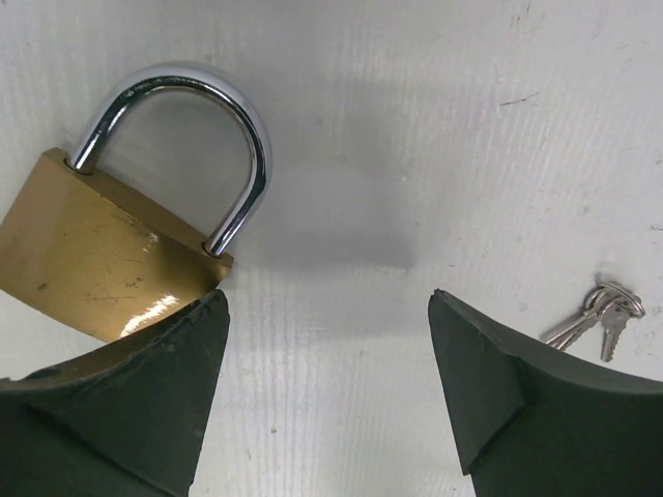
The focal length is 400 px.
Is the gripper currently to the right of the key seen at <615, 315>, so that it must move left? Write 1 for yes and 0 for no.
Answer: 0
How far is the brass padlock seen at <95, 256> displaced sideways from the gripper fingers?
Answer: 0.075 m to the left
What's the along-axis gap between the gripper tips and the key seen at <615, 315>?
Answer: 0.015 m
